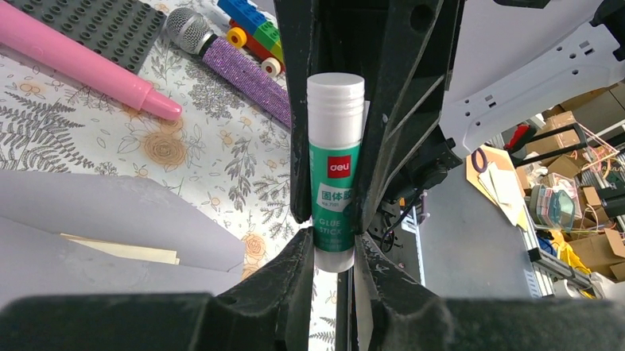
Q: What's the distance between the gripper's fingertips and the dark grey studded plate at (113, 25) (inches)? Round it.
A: About 16 inches
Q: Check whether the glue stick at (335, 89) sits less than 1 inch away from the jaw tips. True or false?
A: False
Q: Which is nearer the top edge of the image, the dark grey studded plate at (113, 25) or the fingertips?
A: The dark grey studded plate at (113, 25)
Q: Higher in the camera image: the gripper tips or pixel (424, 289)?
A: The gripper tips
